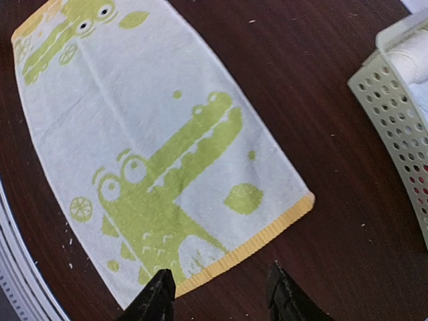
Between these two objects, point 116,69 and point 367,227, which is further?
point 116,69

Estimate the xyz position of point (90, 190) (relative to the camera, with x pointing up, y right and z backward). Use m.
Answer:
(-0.034, -0.140, -0.223)

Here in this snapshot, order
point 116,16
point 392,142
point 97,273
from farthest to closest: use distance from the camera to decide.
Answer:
point 116,16 → point 97,273 → point 392,142

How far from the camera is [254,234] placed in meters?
0.208

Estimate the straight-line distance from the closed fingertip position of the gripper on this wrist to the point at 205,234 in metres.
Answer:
0.121

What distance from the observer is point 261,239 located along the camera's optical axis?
8.14 inches

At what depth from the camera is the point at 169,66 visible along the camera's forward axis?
228 millimetres

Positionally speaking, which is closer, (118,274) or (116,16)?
(118,274)

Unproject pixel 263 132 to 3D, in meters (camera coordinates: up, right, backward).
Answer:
(0.026, 0.046, -0.219)

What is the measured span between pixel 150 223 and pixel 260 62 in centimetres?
20.5

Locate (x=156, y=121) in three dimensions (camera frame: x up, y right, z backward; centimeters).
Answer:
(3.8, -6.2, -22.3)

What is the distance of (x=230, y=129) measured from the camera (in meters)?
0.215

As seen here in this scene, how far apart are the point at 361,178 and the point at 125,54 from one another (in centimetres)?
30.2

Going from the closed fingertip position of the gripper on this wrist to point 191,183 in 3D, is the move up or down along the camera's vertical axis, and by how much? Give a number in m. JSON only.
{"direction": "up", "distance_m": 0.031}

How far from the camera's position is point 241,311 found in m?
0.206

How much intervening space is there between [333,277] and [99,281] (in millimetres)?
266

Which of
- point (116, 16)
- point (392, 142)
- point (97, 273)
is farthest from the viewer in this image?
point (116, 16)

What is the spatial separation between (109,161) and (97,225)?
0.239ft

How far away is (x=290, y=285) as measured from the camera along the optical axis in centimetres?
7.3

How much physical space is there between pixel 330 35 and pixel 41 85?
385 millimetres

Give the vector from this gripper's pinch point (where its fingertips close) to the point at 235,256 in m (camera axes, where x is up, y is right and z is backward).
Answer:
(-0.041, 0.016, -0.116)

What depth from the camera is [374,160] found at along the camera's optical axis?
0.699 ft

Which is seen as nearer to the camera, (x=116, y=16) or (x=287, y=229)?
(x=287, y=229)

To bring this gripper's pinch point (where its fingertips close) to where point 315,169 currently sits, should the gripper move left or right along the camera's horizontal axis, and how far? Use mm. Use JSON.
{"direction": "right", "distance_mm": 98}

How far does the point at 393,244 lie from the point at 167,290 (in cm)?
26.9

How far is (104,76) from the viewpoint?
0.755 ft

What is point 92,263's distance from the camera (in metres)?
0.216
